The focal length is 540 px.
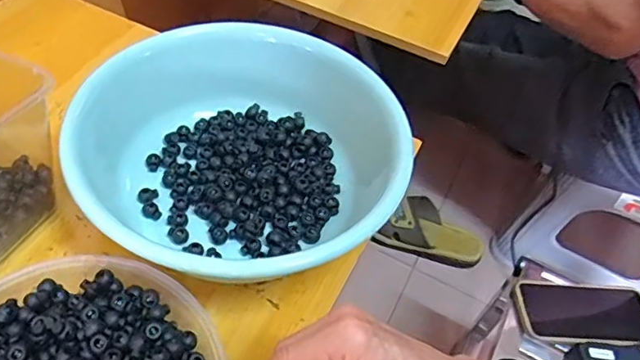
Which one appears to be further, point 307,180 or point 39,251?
point 307,180

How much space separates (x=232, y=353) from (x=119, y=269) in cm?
11.5

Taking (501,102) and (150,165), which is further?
(501,102)

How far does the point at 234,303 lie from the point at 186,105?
0.752 feet

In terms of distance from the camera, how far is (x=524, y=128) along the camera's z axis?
1188mm

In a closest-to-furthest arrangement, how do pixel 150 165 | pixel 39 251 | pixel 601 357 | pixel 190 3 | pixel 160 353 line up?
pixel 160 353 < pixel 39 251 < pixel 150 165 < pixel 601 357 < pixel 190 3

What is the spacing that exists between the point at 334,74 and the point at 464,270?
65.9 cm

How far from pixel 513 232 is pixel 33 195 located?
35.64 inches

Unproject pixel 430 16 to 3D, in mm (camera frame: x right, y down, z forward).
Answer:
(155, -236, 807)

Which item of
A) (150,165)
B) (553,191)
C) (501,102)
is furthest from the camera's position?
(501,102)

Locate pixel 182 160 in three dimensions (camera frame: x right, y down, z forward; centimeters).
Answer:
(-14.4, -2.0, 54.7)

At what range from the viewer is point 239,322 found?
45.6 cm

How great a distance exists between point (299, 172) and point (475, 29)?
660 mm

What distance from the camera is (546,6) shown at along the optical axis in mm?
782

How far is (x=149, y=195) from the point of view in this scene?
51.6 cm

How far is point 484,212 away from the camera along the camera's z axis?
136.0 centimetres

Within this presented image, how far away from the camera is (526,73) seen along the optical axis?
107.6 cm

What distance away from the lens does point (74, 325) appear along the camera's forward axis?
391 millimetres

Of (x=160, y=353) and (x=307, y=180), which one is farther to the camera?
(x=307, y=180)

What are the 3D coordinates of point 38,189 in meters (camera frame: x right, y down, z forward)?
(-0.256, 0.009, 0.463)

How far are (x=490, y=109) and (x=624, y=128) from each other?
1.122 ft

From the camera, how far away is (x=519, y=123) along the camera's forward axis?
3.868 feet

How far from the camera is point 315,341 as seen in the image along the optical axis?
1.019 ft
